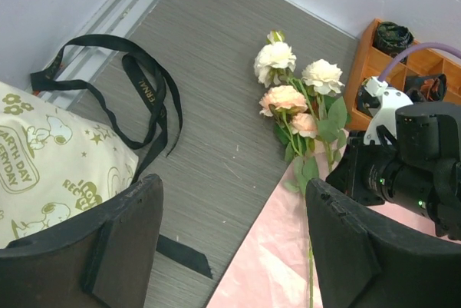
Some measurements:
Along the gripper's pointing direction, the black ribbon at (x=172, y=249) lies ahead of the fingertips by 9 centimetres.
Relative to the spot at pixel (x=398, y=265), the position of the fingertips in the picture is higher.
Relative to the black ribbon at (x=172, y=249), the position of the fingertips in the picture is higher.
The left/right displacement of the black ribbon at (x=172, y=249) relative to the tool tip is 8 centimetres left.
